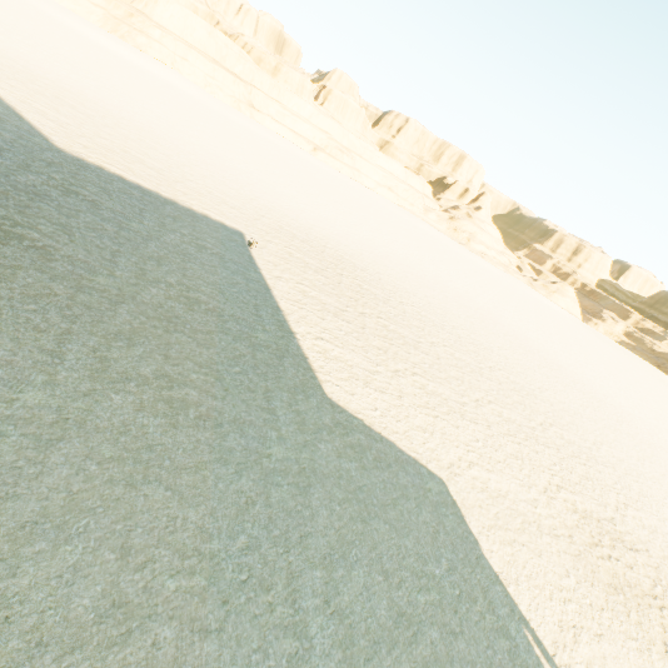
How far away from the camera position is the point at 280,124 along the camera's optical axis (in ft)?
254

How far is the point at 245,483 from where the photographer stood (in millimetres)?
6132

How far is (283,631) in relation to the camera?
4725 millimetres

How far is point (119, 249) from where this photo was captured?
9842mm

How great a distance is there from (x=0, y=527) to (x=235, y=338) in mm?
5666

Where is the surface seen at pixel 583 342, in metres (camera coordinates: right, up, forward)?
(33.99, -1.01, 54.90)

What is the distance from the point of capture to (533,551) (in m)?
8.67

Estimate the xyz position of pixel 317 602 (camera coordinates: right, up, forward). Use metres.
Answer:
(-0.22, -3.43, 5.22)

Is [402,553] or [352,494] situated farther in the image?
[352,494]

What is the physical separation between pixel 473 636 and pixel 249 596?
358 centimetres

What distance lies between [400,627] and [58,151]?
15884 millimetres

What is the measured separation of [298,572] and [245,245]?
11.9 m

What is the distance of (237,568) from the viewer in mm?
5021

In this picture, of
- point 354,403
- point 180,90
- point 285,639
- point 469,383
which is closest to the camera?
point 285,639

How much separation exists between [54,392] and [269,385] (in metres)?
3.86

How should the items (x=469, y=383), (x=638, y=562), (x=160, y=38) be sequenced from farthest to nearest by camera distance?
(x=160, y=38)
(x=469, y=383)
(x=638, y=562)

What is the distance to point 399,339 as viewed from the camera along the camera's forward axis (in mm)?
15410

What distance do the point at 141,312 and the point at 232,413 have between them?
3038 millimetres

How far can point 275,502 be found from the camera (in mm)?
6144

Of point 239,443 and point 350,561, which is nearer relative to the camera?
point 350,561

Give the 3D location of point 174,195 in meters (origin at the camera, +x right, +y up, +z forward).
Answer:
(-6.22, 5.42, 15.42)

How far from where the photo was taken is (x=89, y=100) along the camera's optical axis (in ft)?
68.6

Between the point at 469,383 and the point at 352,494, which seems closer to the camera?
the point at 352,494
